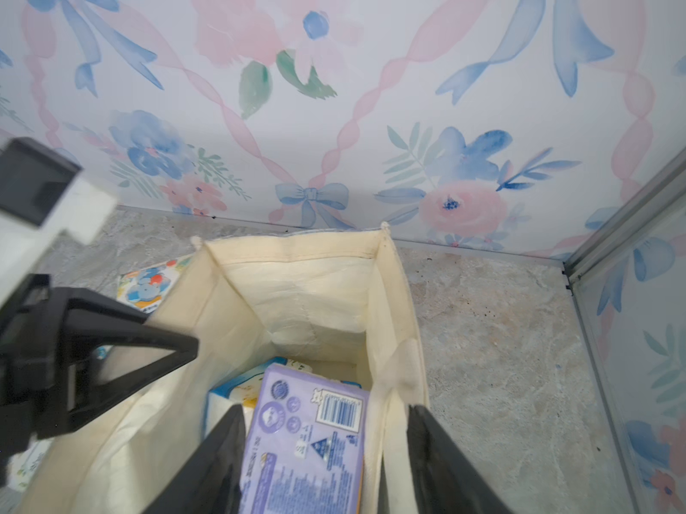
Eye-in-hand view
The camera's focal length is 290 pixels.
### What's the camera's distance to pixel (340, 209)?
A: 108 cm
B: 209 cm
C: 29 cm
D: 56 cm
D: 56 cm

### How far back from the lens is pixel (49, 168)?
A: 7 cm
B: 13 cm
B: 13 cm

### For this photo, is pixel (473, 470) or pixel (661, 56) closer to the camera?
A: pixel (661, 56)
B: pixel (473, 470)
B: pixel (473, 470)

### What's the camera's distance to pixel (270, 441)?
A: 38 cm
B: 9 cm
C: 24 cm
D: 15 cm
C: 24 cm

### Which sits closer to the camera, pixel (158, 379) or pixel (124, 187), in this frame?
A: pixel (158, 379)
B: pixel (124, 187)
A: pixel (158, 379)

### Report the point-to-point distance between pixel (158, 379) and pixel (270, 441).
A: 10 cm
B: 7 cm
A: 10 cm

